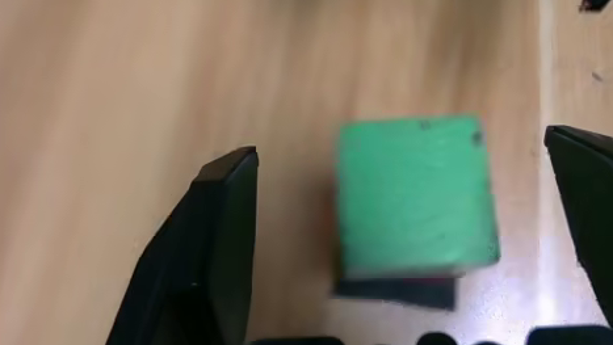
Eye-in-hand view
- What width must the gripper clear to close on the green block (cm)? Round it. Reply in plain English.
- Looks like 4 cm.
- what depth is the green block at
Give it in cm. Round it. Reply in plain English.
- It's roughly 14 cm from the lens.
